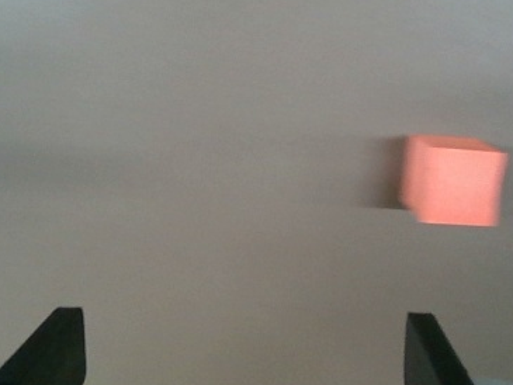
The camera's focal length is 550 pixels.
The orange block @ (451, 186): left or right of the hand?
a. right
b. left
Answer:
a
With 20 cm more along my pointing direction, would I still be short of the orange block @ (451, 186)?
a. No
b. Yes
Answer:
b
